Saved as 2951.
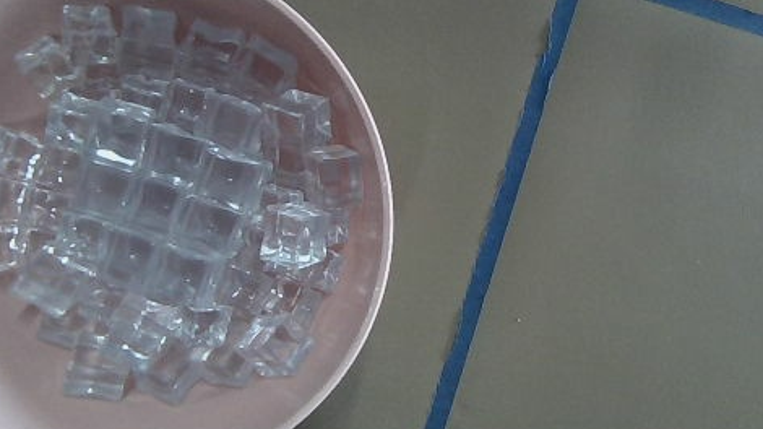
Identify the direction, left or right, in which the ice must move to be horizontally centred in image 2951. right
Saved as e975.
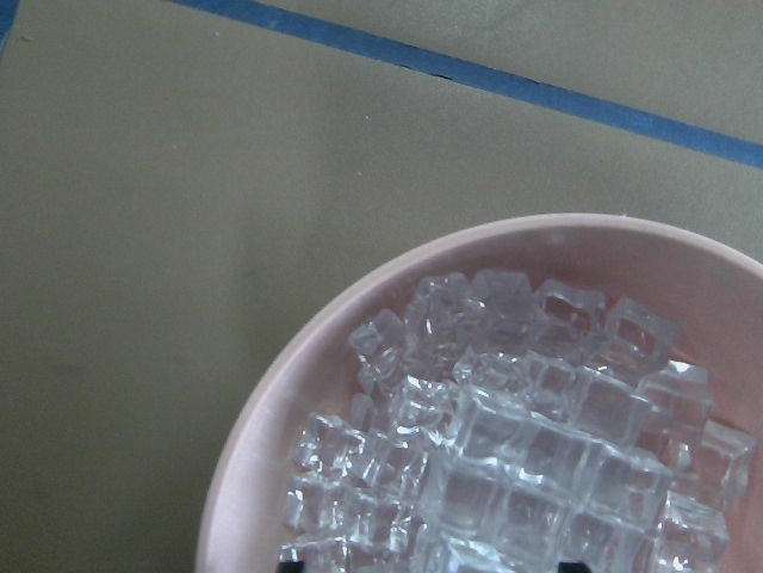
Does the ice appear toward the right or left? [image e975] right
